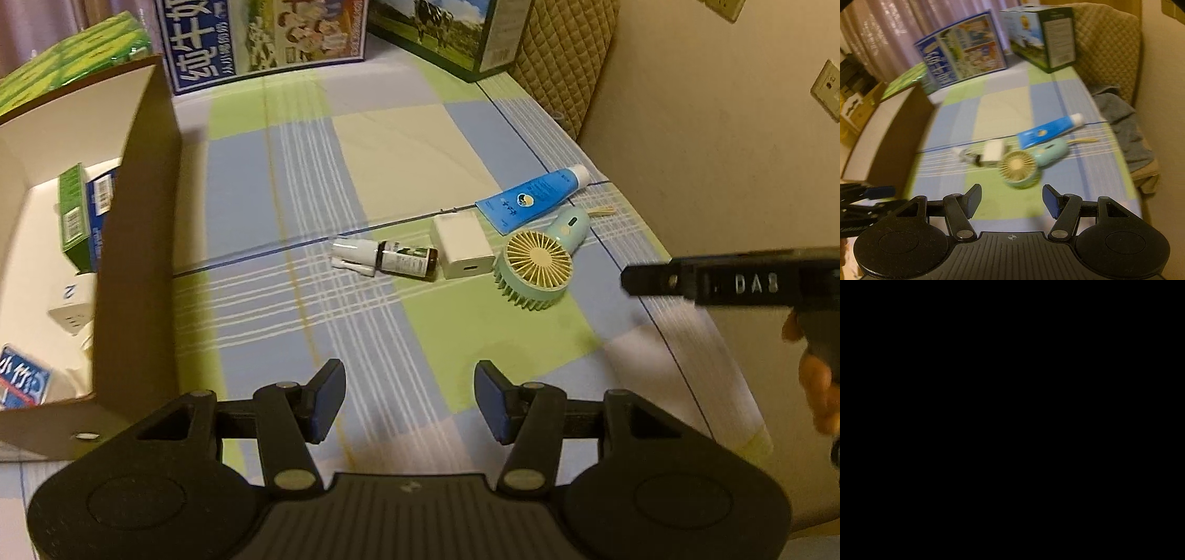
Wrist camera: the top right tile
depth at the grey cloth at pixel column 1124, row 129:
55.0 cm
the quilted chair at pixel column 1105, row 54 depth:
51.2 cm
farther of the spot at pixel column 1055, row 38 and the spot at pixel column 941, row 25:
the spot at pixel column 941, row 25
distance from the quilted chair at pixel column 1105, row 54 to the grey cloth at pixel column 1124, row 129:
33.2 cm
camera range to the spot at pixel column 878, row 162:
26.6 cm
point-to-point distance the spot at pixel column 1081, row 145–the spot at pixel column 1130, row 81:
61.4 cm
